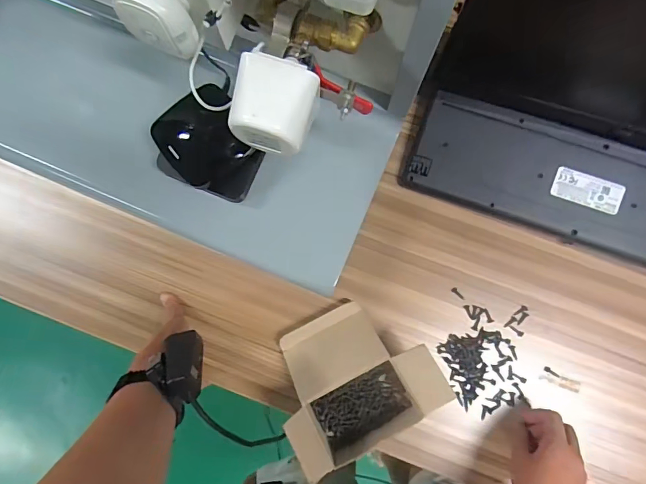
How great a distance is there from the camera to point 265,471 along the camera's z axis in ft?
2.611

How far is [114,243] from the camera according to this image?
0.583m

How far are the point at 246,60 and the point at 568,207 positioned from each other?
464mm

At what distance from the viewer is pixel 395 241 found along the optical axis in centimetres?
57.1

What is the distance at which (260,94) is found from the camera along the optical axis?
0.331 metres

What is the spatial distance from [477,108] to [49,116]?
68.8 centimetres

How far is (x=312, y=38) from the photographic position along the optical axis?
0.373 metres

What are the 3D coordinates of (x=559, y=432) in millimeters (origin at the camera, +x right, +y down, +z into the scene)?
(277, 223, 478)

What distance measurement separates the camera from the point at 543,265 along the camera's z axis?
55.5 centimetres

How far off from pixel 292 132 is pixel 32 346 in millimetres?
1555

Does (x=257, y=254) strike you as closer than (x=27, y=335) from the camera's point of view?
Yes

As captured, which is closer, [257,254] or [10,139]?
[257,254]

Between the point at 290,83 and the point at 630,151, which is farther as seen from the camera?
the point at 630,151

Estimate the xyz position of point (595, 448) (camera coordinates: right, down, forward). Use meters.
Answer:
(0.362, 0.275, 0.543)

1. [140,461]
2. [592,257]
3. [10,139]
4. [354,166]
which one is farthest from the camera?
[10,139]

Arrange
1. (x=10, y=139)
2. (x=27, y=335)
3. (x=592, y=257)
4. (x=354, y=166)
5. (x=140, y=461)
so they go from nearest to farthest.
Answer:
(x=140, y=461)
(x=354, y=166)
(x=592, y=257)
(x=10, y=139)
(x=27, y=335)

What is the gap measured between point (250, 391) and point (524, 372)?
14.42 inches

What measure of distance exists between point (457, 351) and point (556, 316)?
0.143m

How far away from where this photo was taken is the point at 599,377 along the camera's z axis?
546mm

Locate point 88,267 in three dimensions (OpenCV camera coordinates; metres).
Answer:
(-0.335, 0.036, 0.583)

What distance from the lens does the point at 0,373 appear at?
54.34 inches

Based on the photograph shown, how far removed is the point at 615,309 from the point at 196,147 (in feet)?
1.917

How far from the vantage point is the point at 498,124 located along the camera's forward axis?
557 millimetres
